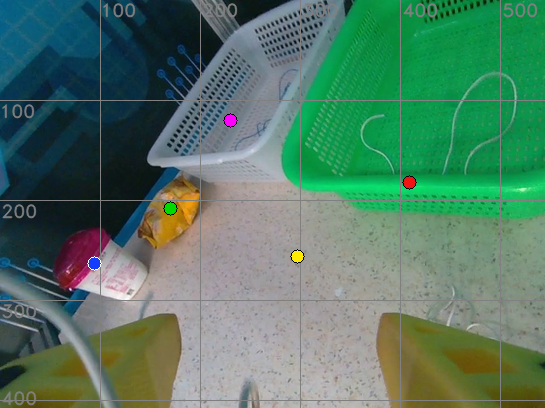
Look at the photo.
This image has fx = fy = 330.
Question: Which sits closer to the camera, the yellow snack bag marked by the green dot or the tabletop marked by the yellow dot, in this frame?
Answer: The tabletop.

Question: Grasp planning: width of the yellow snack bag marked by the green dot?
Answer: 4.4 inches.

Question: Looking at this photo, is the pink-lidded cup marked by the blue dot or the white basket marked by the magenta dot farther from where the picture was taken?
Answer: The white basket.

